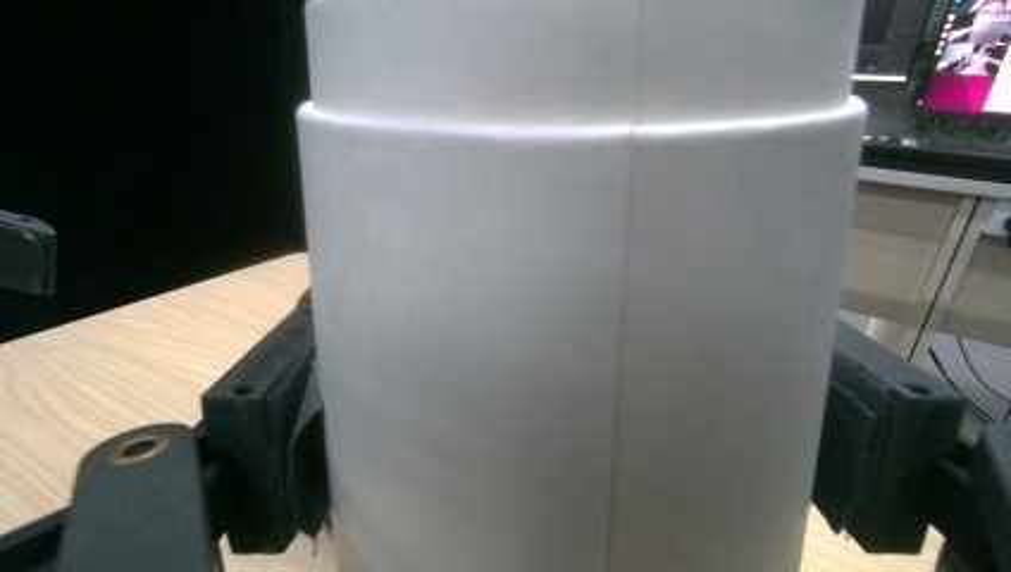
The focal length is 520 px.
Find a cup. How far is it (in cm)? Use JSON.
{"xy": [573, 296], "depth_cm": 4.6}
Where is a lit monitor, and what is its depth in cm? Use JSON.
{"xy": [966, 53], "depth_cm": 144.0}
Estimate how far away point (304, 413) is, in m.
0.071
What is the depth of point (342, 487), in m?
0.067
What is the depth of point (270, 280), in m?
0.576
